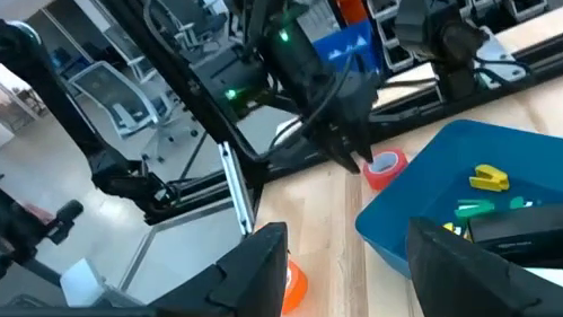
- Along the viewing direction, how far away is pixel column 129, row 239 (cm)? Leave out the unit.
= 257.5
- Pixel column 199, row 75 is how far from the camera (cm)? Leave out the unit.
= 40.2
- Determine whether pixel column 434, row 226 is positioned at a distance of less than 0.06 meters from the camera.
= No.
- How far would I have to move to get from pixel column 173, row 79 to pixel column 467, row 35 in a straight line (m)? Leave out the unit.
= 0.410
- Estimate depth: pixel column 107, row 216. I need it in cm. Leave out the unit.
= 299.0
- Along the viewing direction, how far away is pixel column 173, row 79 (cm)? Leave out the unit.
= 54.4
